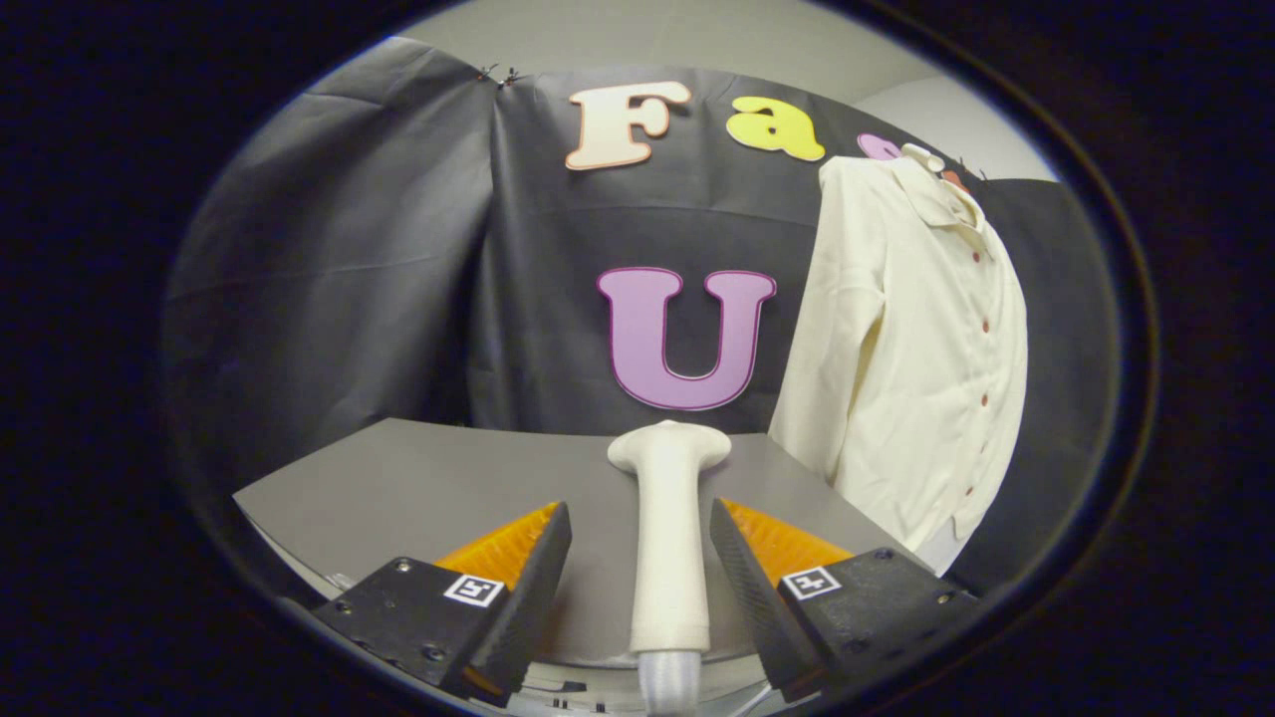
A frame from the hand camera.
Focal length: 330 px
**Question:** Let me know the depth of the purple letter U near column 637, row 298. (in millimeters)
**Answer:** 575 mm

